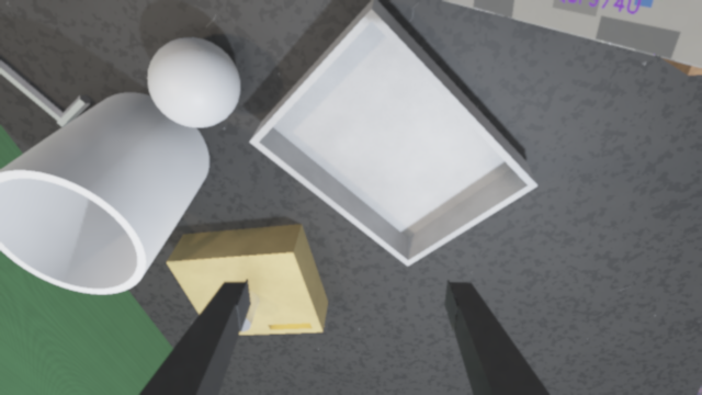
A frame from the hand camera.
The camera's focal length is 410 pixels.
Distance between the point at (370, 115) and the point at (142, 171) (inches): 5.7
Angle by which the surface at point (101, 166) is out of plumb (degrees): 0
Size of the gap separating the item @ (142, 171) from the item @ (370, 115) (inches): 1.9
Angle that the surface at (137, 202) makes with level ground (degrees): 90
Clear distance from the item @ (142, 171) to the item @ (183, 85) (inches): 0.7
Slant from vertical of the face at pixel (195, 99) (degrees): 67
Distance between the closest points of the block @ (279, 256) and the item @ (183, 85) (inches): 4.4
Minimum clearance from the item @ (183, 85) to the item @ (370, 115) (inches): 0.8
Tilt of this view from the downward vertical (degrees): 37
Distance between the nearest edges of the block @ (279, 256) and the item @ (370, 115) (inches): 2.1
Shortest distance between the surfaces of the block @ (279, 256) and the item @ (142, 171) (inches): 0.7
